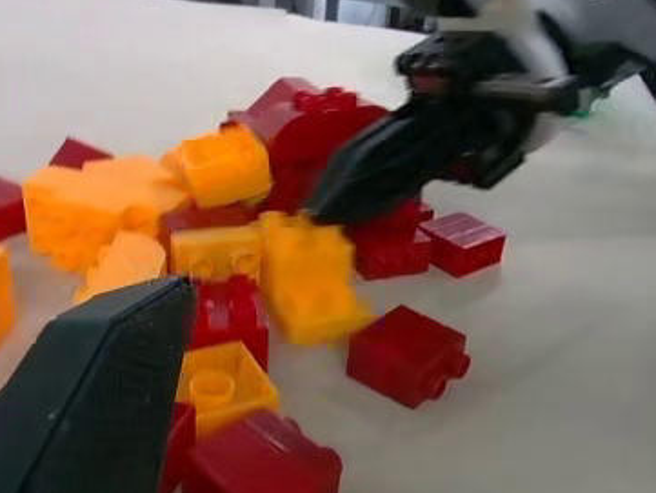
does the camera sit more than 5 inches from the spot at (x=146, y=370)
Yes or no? no
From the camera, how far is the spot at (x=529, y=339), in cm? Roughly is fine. 30 centimetres
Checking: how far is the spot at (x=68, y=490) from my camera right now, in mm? 67 millimetres
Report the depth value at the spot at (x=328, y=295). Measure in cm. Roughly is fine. 28 centimetres
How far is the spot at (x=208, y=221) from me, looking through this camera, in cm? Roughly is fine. 29 centimetres
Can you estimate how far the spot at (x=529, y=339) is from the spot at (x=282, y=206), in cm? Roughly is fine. 12 centimetres
